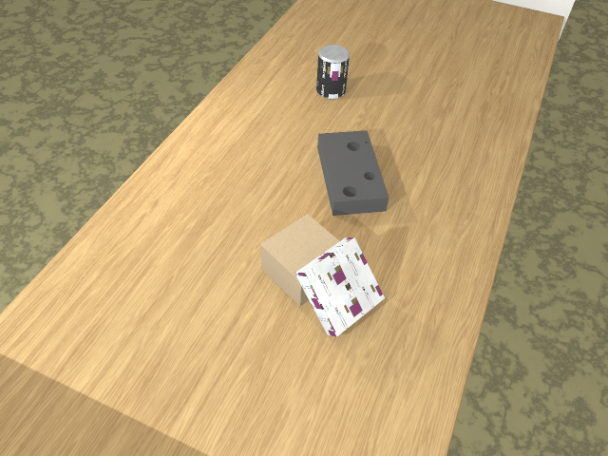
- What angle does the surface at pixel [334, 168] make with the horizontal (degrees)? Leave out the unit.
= 0
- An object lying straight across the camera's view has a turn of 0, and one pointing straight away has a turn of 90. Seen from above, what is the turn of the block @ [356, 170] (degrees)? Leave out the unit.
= 82
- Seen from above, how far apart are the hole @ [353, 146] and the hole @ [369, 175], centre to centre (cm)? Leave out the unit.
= 9.5
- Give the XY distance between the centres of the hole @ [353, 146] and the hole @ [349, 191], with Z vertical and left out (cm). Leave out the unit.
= 13.8
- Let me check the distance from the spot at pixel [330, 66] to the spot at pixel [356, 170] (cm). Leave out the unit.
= 30.5
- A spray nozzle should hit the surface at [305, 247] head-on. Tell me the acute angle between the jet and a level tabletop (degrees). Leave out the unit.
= 90
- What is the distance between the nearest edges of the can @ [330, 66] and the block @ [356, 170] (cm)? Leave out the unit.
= 17.2
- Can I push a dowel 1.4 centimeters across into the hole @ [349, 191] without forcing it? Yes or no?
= Yes.
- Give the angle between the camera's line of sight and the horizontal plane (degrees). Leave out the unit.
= 49
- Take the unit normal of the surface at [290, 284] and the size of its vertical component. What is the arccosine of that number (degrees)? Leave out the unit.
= 90
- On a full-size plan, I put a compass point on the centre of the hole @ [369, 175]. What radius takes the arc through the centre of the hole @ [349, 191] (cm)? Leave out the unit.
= 6.3
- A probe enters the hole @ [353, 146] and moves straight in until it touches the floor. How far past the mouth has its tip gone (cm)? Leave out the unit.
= 1.3
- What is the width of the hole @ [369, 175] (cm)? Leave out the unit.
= 2.4
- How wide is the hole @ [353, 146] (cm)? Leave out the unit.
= 3.0
